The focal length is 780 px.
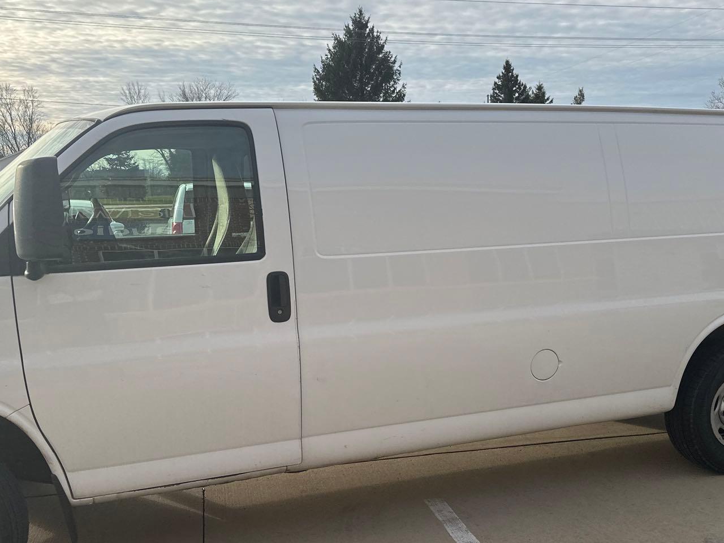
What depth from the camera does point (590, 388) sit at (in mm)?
4240

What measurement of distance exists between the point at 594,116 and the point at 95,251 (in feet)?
8.82

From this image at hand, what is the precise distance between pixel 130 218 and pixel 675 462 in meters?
3.74

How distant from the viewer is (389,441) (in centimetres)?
388

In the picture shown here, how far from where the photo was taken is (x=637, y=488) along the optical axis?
4599 mm

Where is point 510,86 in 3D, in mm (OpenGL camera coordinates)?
(10629, 13161, -55814)

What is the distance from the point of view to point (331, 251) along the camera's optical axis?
3.64 meters

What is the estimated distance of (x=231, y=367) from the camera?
3530 millimetres

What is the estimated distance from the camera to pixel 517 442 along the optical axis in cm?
551

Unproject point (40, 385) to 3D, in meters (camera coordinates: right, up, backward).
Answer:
(-1.33, -0.48, -3.34)

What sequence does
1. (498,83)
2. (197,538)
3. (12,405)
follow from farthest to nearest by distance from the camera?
(498,83) > (197,538) > (12,405)

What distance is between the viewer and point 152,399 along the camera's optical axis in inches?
136

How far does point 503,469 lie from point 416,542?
1.21 m

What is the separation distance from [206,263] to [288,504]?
1.73m

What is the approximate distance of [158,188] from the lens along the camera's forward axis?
139 inches

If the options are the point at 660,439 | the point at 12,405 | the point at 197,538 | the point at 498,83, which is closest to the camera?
the point at 12,405

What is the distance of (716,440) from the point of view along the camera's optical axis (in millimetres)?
4609

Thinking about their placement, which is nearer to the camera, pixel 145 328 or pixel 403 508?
pixel 145 328

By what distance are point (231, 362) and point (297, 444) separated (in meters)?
0.53

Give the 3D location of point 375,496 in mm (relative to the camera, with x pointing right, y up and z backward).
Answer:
(80, -1336, -4599)

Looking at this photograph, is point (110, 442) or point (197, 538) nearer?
point (110, 442)

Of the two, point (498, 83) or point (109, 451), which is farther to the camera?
point (498, 83)

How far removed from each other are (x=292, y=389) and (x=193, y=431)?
0.48 meters
